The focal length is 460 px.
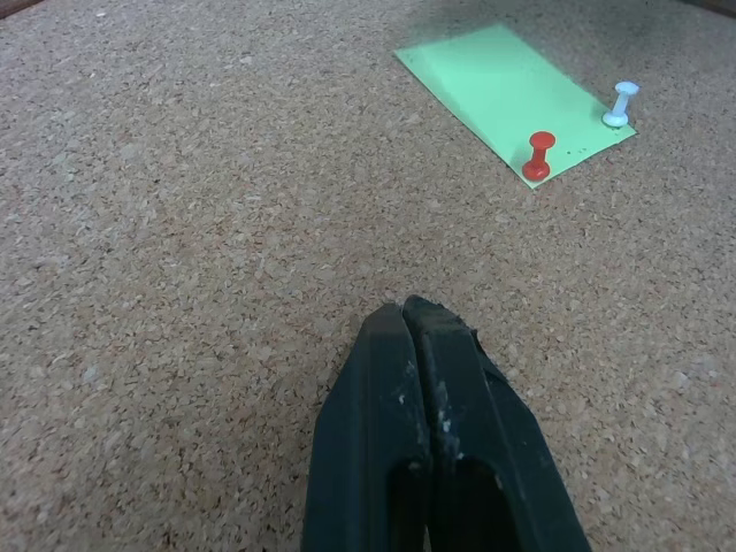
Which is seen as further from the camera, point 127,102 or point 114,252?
point 127,102

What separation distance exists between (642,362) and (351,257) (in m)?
0.074

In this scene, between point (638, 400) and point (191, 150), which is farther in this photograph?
point (191, 150)

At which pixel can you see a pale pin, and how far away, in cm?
(620, 105), 14.7 cm

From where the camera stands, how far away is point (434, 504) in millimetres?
60

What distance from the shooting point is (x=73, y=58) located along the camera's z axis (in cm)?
14.7

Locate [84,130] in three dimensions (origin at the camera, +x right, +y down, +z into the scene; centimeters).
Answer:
(-8.3, -4.3, 13.0)

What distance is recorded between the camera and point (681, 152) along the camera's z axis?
5.84 inches

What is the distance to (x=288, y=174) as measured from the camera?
0.417ft

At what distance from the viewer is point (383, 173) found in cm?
13.1

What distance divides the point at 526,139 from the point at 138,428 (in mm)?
134

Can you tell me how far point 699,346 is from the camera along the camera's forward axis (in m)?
0.109

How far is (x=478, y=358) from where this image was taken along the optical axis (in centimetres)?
7.5

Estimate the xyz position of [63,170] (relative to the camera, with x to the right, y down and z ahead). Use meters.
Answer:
(-0.083, -0.030, 0.122)

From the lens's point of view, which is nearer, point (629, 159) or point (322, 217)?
point (322, 217)

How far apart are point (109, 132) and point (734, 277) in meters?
0.180

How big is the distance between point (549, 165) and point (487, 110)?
29mm

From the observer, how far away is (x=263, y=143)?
13.3cm
